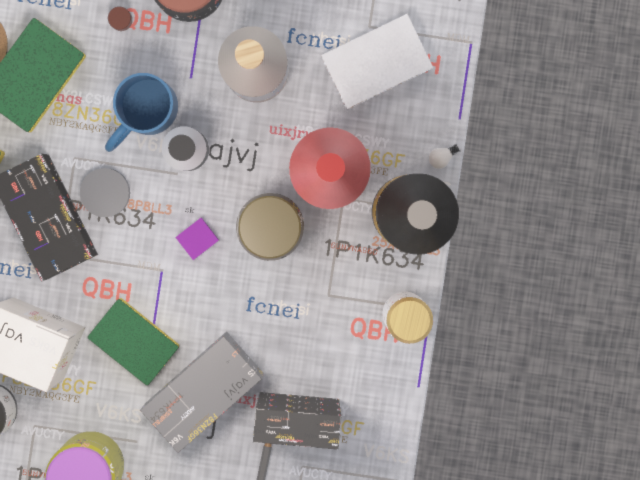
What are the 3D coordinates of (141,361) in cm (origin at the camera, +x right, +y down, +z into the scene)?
(-21.0, 14.3, 242.5)

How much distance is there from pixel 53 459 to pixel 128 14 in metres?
0.528

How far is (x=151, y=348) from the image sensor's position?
7.956ft

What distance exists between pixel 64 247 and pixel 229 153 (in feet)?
0.751

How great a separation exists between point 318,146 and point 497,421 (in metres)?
1.186

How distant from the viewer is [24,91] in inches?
95.20

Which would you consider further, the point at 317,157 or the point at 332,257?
the point at 332,257

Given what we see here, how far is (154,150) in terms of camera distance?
2449mm

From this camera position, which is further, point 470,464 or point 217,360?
point 470,464

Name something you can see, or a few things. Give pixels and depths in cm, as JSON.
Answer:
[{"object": "sponge", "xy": [35, 74], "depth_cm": 241.8}, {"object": "cylinder", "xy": [120, 18], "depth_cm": 241.9}]

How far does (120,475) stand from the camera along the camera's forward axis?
2.412 meters

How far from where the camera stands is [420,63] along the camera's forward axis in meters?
2.427

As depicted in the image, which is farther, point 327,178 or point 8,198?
point 8,198

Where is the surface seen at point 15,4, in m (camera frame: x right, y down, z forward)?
(-0.362, -0.280, 2.444)

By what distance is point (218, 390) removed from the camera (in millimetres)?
2375

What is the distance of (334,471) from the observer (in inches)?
96.82

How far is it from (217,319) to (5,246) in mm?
267

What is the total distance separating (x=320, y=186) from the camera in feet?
7.145
